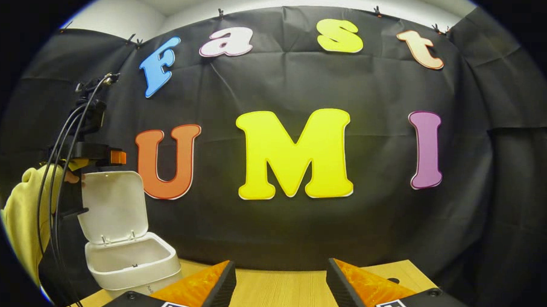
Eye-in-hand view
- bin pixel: (132, 262)
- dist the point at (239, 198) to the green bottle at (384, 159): No green bottle visible
